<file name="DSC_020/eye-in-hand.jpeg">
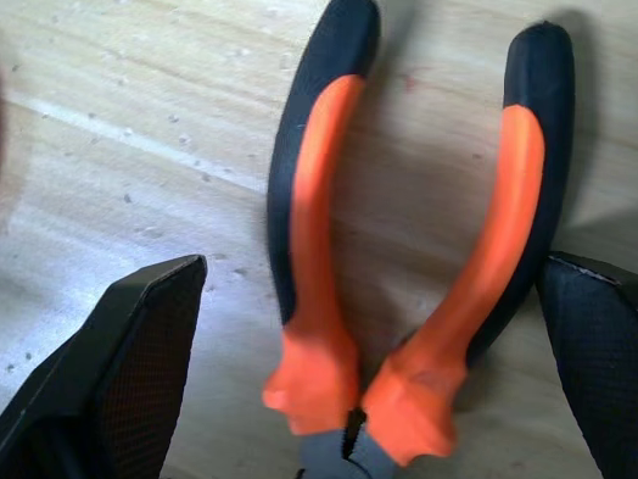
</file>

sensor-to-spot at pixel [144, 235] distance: 13cm.
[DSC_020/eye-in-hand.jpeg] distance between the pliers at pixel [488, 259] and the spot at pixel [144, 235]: 9cm.
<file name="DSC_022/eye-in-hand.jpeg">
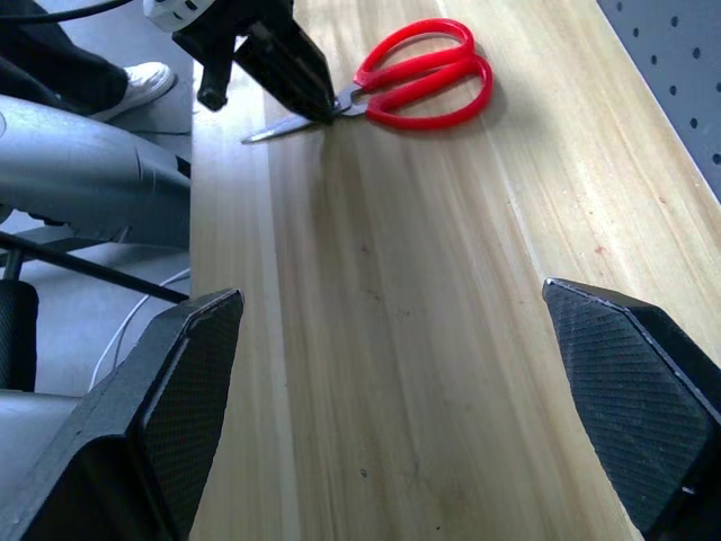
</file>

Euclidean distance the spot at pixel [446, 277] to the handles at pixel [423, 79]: 14cm.
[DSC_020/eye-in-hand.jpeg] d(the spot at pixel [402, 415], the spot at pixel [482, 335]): 2cm.
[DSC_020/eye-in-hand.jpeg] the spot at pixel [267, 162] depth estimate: 12cm.
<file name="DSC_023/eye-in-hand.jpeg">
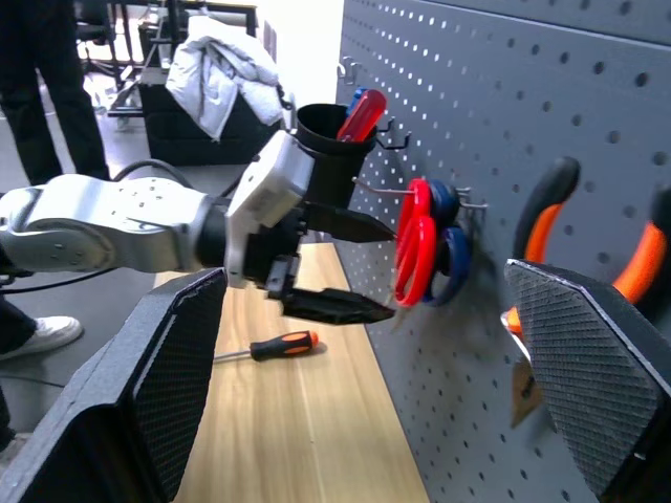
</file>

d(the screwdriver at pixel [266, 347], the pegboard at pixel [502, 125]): 37cm.
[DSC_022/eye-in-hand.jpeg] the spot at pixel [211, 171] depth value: 30cm.
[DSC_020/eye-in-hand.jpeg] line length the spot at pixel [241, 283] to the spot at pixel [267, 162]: 3cm.
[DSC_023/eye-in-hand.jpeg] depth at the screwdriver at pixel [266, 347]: 51cm.
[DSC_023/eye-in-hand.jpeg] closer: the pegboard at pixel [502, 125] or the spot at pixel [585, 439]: The spot at pixel [585, 439].
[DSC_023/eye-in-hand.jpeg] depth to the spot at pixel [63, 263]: 32cm.
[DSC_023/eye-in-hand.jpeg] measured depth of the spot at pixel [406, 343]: 46cm.
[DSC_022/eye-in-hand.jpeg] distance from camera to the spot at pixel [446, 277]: 24cm.
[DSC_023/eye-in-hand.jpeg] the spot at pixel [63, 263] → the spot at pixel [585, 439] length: 35cm.
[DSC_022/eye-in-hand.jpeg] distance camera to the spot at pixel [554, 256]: 23cm.
